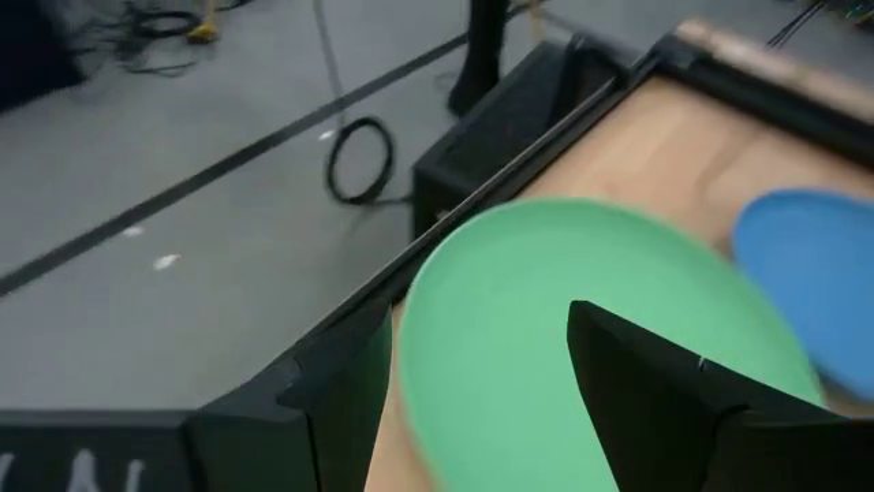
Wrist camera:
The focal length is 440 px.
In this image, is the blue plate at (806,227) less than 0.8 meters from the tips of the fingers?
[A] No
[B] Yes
B
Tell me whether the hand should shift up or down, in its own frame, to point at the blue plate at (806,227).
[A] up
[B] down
B
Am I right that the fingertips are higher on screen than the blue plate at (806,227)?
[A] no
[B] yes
A
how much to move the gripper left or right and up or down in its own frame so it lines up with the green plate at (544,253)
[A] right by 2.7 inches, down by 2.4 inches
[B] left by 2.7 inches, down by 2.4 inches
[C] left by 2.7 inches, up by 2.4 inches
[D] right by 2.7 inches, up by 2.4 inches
A
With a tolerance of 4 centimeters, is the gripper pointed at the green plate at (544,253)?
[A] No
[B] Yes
A
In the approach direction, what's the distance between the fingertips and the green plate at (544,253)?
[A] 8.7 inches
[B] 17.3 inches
A
